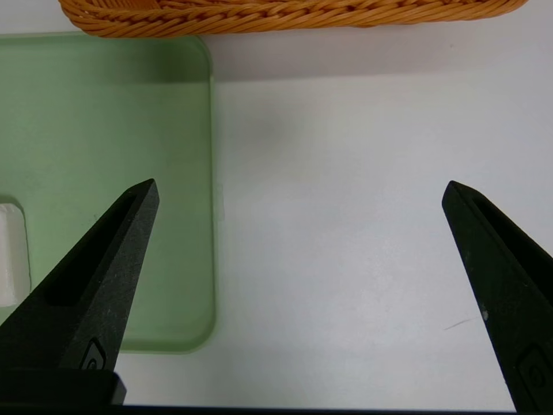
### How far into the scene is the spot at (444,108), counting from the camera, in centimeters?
Maybe 31.0 cm.

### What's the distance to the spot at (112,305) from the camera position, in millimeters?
Its depth is about 83 mm.

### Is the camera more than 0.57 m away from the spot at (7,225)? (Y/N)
N

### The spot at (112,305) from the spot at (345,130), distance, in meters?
It comes to 0.263 m.

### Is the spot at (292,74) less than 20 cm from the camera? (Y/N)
N

